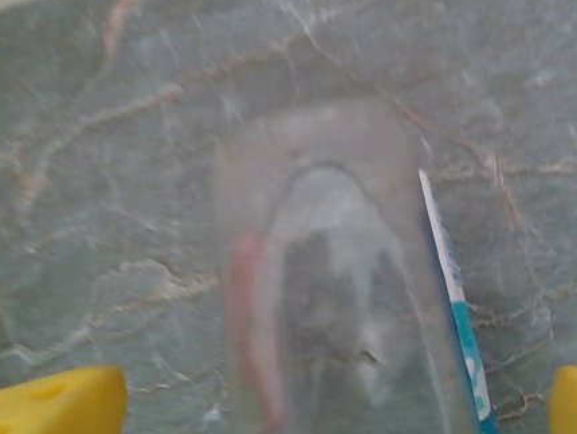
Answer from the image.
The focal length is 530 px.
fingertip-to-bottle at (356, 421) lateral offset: 0.3 centimeters to the right
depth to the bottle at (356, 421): 9.9 centimeters
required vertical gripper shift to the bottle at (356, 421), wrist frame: 0.9 centimeters down
